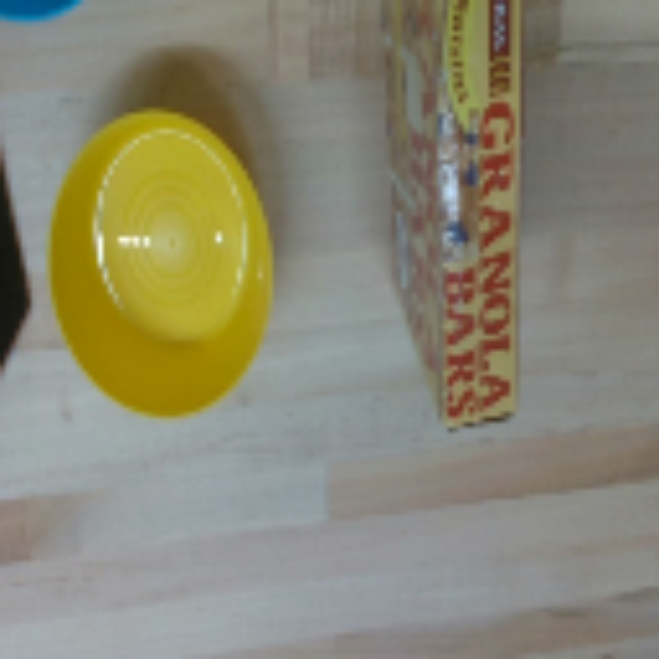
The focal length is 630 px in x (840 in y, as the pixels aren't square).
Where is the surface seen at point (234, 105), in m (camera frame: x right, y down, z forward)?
(-0.054, -0.094, 0.359)

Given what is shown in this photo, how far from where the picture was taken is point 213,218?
0.37 m

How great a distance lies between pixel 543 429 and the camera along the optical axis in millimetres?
450

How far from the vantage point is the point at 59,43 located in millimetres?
338

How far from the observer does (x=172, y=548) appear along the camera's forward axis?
1.426 ft

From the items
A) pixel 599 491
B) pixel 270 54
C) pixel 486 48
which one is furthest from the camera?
pixel 599 491

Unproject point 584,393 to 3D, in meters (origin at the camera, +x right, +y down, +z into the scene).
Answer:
(0.176, 0.034, 0.446)

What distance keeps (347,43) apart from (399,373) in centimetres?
15.9

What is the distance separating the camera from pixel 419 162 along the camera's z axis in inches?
11.95

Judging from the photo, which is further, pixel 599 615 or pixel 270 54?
pixel 599 615

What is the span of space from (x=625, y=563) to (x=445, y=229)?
1.088 ft

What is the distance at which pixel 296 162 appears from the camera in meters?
0.37

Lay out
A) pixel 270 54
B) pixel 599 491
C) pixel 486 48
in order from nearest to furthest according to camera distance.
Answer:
1. pixel 486 48
2. pixel 270 54
3. pixel 599 491

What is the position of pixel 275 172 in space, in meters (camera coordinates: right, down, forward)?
(-0.033, -0.068, 0.372)

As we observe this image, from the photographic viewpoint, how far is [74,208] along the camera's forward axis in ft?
1.11

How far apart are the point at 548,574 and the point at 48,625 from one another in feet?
1.19

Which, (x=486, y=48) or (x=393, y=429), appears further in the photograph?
(x=393, y=429)

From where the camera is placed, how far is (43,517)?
1.359 feet

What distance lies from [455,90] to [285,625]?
0.33 meters

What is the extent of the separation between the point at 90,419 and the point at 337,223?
179 millimetres

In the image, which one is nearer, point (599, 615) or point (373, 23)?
point (373, 23)

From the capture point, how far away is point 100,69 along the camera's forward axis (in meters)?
0.34

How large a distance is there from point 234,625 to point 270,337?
170mm
